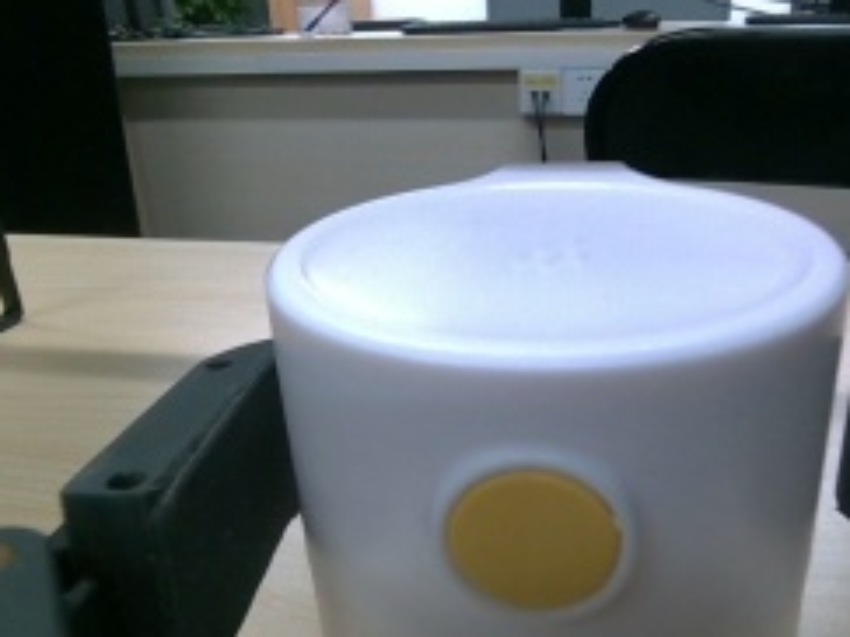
In image coordinates where y increases downward, which object has the smaller y value: the white-lidded canister at [557, 327] or the round yellow button at [533, 523]?
Answer: The white-lidded canister.
Which half of the picture would contain the white-lidded canister at [557, 327], left or right, after a flip that keeps the top and bottom edges where they are?
Answer: Left.
